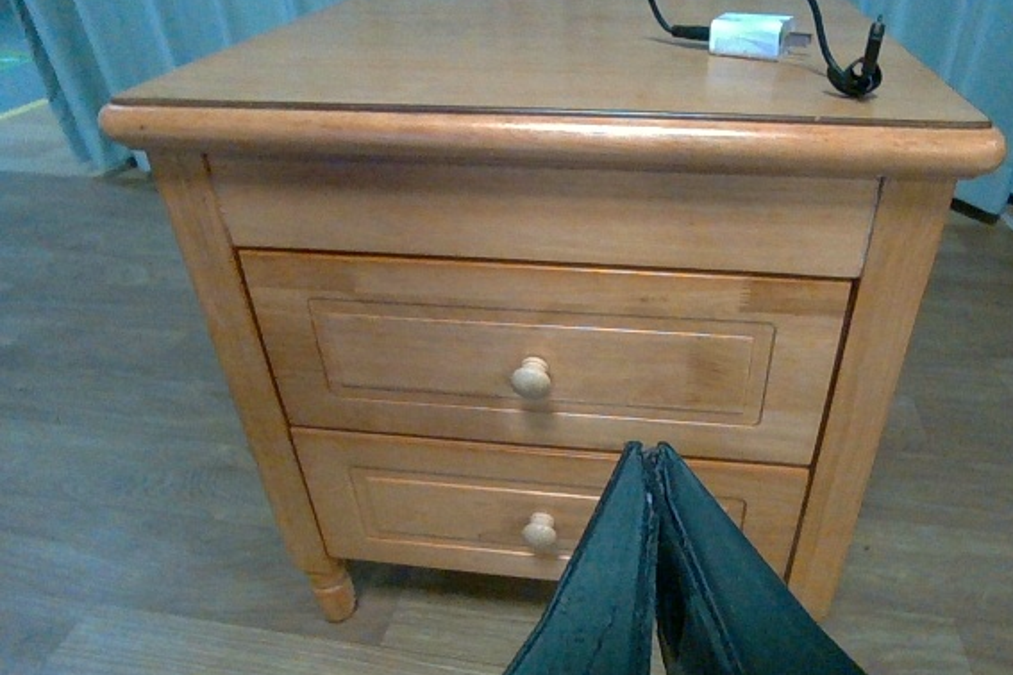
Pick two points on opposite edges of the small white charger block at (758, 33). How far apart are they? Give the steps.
Actual size: about 2.8 cm
Edges: (757, 59), (760, 15)
Size in the image = sqrt((760 - 757)^2 + (59 - 15)^2) = 44 px
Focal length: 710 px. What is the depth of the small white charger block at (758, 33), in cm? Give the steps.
Depth = focal length * actual size / size in the image = 710 * 2.8 / 44 = 45.2 cm
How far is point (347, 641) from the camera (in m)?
0.651
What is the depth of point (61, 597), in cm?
69.5
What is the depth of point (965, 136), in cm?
34.8
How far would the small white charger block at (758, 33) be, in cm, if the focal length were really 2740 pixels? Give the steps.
Depth = focal length * actual size / size in the image = 2740 * 2.8 / 44 = 174.4 cm
